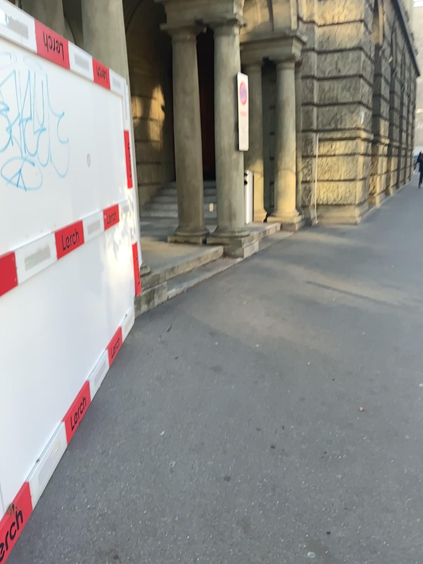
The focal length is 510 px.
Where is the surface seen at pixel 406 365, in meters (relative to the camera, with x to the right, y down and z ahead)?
(1.41, 0.60, 3.67)

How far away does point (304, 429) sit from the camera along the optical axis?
286 cm

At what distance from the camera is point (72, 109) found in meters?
2.92

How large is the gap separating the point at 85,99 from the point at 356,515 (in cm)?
279

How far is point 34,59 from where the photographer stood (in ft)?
7.69

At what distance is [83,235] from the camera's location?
10.5ft

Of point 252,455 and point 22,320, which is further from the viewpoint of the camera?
point 252,455

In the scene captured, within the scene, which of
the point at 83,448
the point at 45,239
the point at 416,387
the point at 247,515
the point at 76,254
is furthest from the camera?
the point at 416,387

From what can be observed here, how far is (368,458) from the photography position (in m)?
2.59

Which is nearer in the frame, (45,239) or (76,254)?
(45,239)

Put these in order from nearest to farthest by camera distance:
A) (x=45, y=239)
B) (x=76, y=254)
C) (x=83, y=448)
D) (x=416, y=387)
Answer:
(x=45, y=239) < (x=83, y=448) < (x=76, y=254) < (x=416, y=387)

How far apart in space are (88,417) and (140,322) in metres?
1.75

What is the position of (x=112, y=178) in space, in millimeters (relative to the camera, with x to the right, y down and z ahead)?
(-798, -837, 4055)

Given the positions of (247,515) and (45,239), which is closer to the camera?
(247,515)

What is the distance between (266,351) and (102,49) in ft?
9.85

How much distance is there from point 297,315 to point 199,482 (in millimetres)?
2588

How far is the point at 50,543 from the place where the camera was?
206 cm

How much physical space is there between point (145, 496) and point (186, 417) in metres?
0.73

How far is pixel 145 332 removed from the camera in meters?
4.48

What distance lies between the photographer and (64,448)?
2.70 metres

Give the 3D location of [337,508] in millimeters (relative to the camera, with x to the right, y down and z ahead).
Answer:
(551, 987, 2227)

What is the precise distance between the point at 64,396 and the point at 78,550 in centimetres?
89

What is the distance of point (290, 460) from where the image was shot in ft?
8.45
